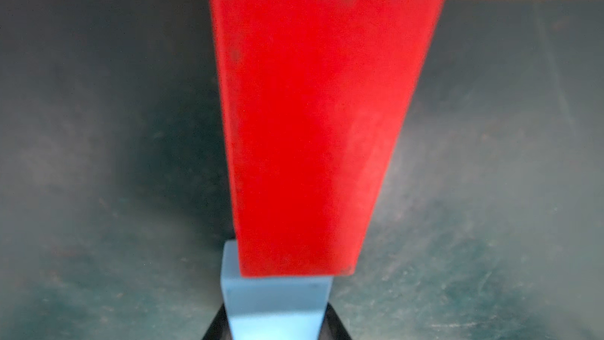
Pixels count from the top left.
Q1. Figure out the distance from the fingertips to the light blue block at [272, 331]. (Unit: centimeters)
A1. Roughly 1.5 cm.

